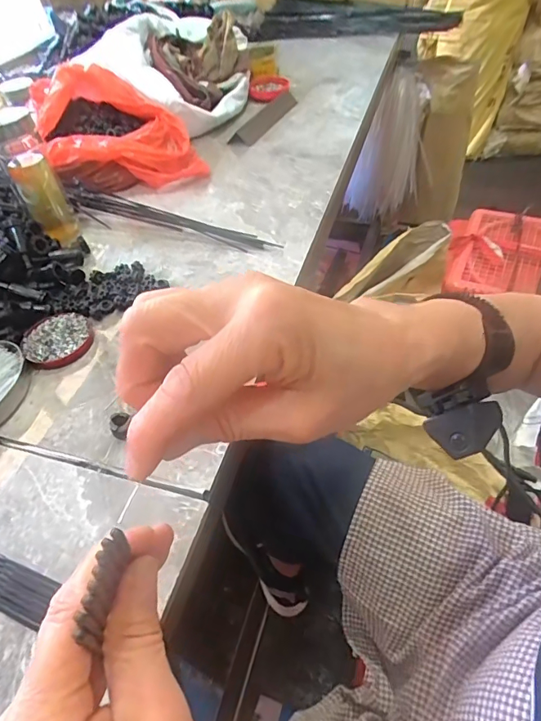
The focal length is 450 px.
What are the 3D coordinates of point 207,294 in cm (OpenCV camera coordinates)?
(-2.5, -2.6, 18.0)

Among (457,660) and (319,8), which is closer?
(457,660)

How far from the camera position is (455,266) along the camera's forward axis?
3.301ft

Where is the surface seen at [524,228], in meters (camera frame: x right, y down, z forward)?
(0.587, -0.305, 1.051)

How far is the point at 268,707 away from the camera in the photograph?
0.892m

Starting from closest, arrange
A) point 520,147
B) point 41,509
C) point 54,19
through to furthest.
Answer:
point 41,509 < point 54,19 < point 520,147

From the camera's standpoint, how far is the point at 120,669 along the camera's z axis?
0.558ft

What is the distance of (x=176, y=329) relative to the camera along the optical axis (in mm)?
177

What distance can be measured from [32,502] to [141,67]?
0.792m

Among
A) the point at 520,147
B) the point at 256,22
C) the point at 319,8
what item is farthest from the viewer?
the point at 520,147

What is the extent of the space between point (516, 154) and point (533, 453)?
6.167 ft

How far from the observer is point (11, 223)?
60.4cm

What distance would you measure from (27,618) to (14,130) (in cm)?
56.3

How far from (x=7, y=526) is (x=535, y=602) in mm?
482

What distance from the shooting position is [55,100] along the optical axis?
0.753 m

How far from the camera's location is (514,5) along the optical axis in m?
1.470

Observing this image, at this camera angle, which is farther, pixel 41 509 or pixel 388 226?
pixel 388 226

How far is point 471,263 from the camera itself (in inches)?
39.66

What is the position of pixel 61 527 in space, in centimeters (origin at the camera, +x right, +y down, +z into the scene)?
(-18.2, 14.6, 39.7)

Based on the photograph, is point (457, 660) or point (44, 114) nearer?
point (457, 660)

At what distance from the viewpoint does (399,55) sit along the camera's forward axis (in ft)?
3.808

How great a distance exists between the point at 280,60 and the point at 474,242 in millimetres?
614

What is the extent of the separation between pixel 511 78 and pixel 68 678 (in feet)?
7.463
